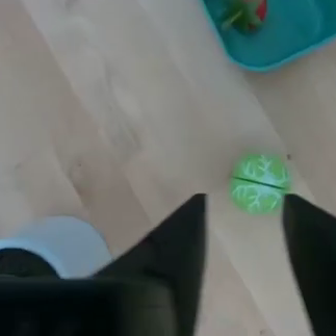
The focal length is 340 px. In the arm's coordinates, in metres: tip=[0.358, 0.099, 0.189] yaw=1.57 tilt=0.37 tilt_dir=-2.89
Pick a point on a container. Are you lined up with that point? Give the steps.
Container: pixel (299, 25)
Where the gripper would land: (249, 179)
Offset right in the picture ≈ 0.044 m
Offset up in the picture ≈ 0.131 m
Picture right, in the arm's axes = (cos(yaw), sin(yaw)) = (cos(1.57), sin(1.57)) = (0.001, 1.000)
Picture up, in the arm's axes = (-sin(yaw), cos(yaw)) = (-1.000, 0.001)
Move = offset right × picture right + offset up × picture up = 0.044 × (0.001, 1.000) + 0.131 × (-1.000, 0.001) = (-0.131, 0.044) m
Target = tip + move = (0.358, 0.099) + (-0.131, 0.044) = (0.227, 0.143) m
Distance to move = √((-0.131)² + 0.044²) = 0.138 m
Lined up (within 0.02 m)? 0.138 ≥ 0.02, so no
